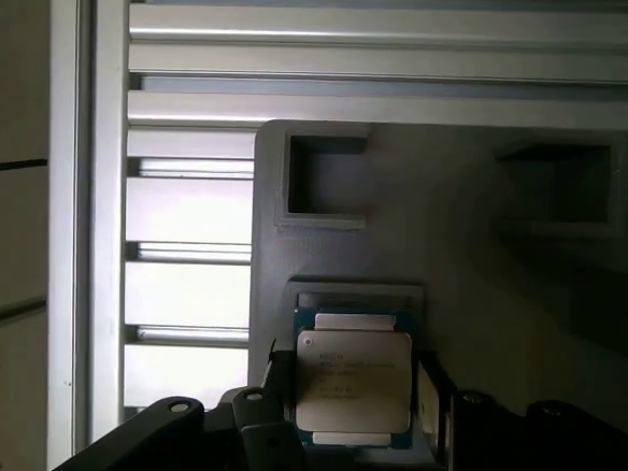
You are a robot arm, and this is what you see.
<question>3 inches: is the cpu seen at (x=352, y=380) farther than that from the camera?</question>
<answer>Yes</answer>
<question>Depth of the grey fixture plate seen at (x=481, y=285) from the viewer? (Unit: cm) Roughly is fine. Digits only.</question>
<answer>19</answer>
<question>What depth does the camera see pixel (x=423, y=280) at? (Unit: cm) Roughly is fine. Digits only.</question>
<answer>19</answer>
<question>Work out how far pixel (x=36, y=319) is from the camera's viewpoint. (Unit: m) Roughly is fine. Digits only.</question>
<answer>1.03</answer>
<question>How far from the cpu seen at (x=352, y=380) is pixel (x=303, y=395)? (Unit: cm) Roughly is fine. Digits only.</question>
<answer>2</answer>
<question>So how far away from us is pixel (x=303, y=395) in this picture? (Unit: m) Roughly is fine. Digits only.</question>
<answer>0.15</answer>
